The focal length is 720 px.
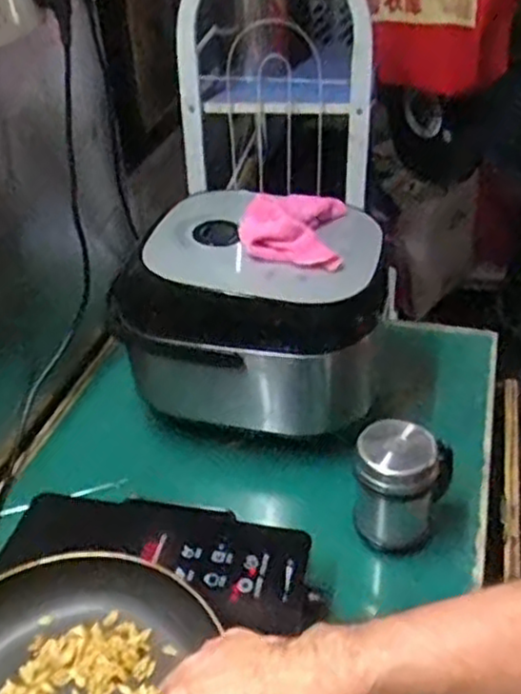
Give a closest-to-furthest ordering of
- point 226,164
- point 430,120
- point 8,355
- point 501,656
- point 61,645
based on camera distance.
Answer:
point 501,656 < point 61,645 < point 8,355 < point 226,164 < point 430,120

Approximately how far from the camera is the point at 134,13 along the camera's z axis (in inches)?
45.57

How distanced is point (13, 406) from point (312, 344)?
1.345 ft

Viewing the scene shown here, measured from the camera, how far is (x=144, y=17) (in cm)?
117.4

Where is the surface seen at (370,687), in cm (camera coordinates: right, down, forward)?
(6.3, 19.4, 42.3)

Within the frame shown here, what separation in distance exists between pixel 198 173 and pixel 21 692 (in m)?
0.845

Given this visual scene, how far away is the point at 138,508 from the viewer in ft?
2.653

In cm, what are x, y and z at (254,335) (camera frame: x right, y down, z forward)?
(-0.7, -1.4, 86.7)

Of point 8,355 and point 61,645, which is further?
point 8,355

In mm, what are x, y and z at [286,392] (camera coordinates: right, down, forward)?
(31, 54, 872)

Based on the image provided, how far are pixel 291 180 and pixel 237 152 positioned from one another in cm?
10.5

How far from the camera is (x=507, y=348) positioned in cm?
208.5

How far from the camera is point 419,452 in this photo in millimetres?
776

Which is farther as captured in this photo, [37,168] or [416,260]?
[416,260]

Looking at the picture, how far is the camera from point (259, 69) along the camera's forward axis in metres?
1.136

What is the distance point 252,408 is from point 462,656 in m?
0.516

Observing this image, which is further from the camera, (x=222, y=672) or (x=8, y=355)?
(x=8, y=355)

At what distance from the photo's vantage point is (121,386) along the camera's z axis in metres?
0.974

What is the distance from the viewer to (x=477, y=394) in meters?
1.050

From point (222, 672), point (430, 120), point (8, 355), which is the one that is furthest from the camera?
point (430, 120)

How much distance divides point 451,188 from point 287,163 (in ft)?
1.898

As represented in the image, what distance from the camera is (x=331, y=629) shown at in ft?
1.507

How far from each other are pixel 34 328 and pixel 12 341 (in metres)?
0.037
